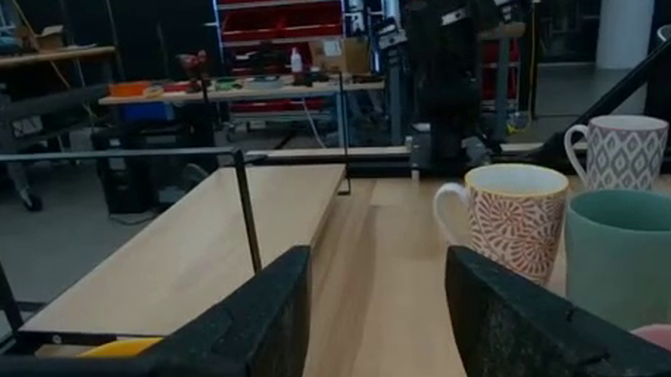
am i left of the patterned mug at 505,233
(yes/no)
yes
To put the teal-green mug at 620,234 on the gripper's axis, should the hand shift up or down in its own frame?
down
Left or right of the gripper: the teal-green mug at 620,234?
right
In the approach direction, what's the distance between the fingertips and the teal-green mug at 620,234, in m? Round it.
0.20m
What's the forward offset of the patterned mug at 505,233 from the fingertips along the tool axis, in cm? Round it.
26cm
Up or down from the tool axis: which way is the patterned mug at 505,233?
down
